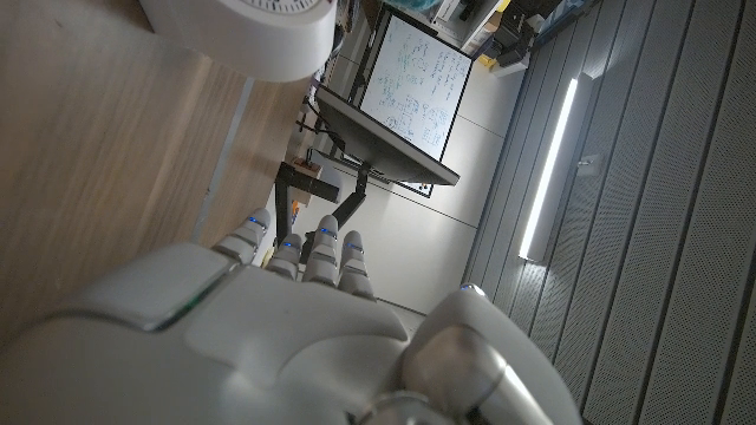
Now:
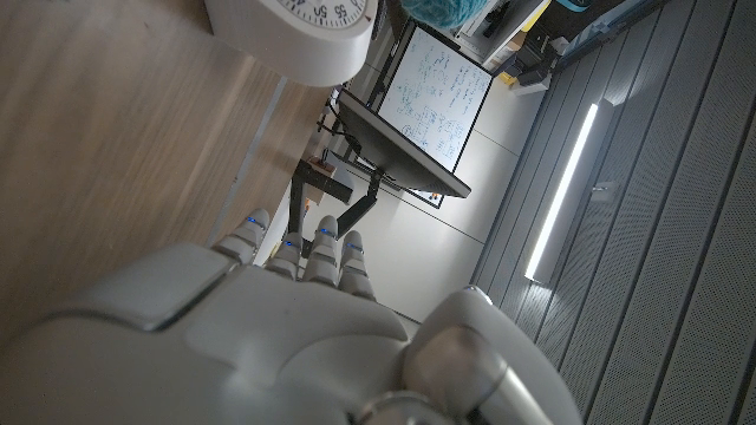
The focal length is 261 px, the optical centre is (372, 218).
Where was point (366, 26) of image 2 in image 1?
[327, 9]
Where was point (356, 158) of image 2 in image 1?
[342, 155]
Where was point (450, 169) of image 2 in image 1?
[437, 157]
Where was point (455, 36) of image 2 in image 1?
[431, 21]
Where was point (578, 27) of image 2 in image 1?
[552, 3]
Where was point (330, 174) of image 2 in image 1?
[315, 174]
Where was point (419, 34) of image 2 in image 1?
[396, 23]
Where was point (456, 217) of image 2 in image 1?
[447, 205]
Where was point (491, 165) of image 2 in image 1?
[478, 150]
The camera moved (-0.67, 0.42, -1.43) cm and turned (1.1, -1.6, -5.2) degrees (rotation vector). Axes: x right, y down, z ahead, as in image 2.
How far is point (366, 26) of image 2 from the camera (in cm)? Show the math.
In image 1: (327, 9)
Lens distortion: small, but non-square pixels can throw off triangulation
Estimated depth ≈ 15.5 cm
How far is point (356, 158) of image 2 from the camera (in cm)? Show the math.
In image 1: (342, 155)
Lens distortion: small
Corrected for the turn = (342, 155) rotated by (-1.1, 1.6, 5.2) degrees = (355, 158)
Shift in x = 355 - 356 = -1 px, too small to triangulate
Estimated depth ≈ 203.7 cm
